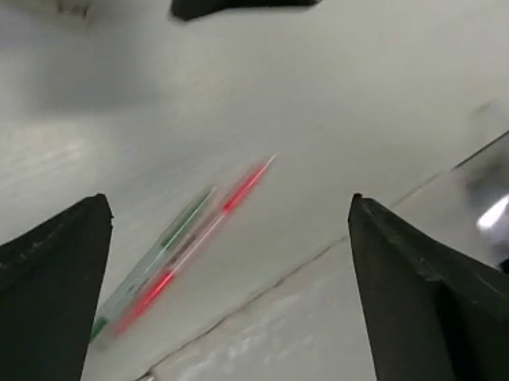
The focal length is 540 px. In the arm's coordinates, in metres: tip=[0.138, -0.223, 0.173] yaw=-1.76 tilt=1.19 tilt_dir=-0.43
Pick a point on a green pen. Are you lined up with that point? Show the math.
Green pen: at (115, 306)
Going straight down, the gripper lands at: (81, 244)
Offset right in the image ≈ 0.020 m
Offset up in the image ≈ -0.033 m
Image right, in the arm's axes = (cos(yaw), sin(yaw)) = (cos(-1.76), sin(-1.76)) = (-0.188, -0.982)
Image up, in the arm's axes = (-sin(yaw), cos(yaw)) = (0.982, -0.188)
Move = offset right × image right + offset up × image up = 0.020 × (-0.188, -0.982) + (-0.033) × (0.982, -0.188) = (-0.036, -0.013) m
Target = tip + move = (0.138, -0.223) + (-0.036, -0.013) = (0.102, -0.236) m
Length of the move = √((-0.036)² + (-0.013)²) = 0.038 m
Lined up (within 0.02 m)? 0.038 ≥ 0.02, so no
